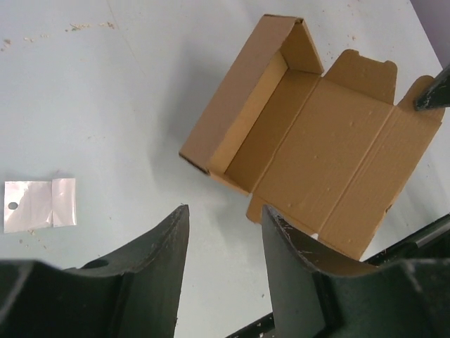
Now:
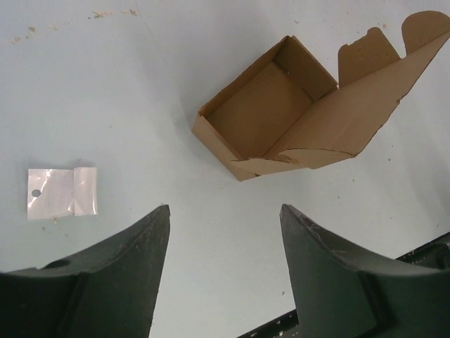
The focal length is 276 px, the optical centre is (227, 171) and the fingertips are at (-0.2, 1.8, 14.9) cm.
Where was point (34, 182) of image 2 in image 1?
[11, 194]
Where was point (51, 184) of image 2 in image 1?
[29, 196]
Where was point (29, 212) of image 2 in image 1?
[6, 225]
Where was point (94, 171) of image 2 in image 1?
[73, 182]
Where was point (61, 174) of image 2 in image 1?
[39, 186]
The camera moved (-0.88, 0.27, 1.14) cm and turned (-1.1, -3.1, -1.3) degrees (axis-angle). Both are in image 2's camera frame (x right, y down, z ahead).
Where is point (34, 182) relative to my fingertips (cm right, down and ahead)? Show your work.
Same point in image 1: (11, 194)
Lens distortion: small
Without the rotation = (11, 194) rotated by (1.1, 3.1, 1.3) degrees = (34, 183)
Shift in y = 183 - 182 = 1 px, too small to triangulate
Estimated depth: about 27.8 cm
Right of the camera: about -19.7 cm
Down from the camera: about 1.1 cm
From the fingertips = (right, down, depth) - fingertips = (-19.7, 1.1, 27.8) - (-0.2, 1.8, 14.9) = (-19.5, -0.7, 12.9) cm
Between the fingers? no
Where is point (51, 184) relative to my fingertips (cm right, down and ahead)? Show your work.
Same point in image 1: (29, 196)
Lens distortion: small
Without the rotation = (29, 196) rotated by (1.1, 3.1, 1.3) degrees = (51, 186)
Shift in y = 186 - 184 = 2 px, too small to triangulate
Estimated depth: about 28.3 cm
Right of the camera: about -18.3 cm
Down from the camera: about 1.3 cm
From the fingertips = (right, down, depth) - fingertips = (-18.3, 1.3, 28.3) - (-0.2, 1.8, 14.9) = (-18.1, -0.5, 13.4) cm
Between the fingers? no
